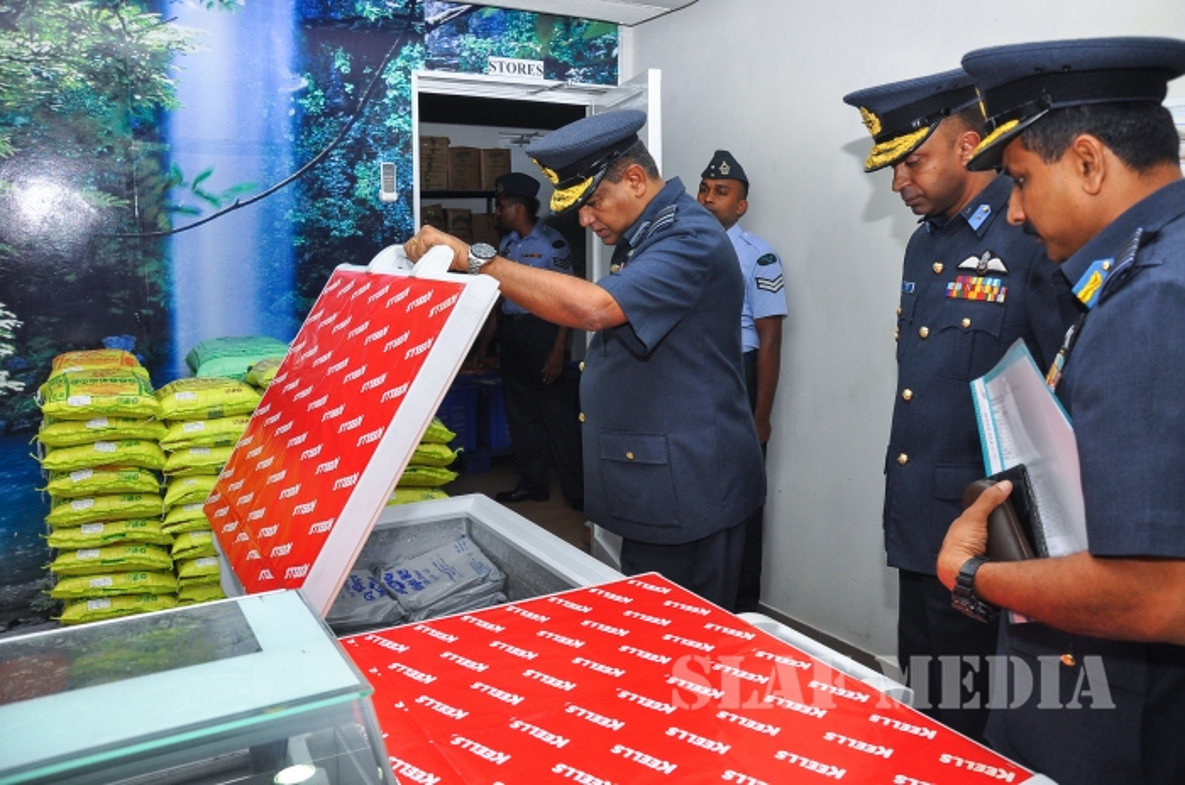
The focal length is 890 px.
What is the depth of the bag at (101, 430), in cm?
271.9
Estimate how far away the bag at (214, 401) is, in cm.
264.6
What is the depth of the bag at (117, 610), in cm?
258.6
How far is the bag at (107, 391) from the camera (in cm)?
250.7
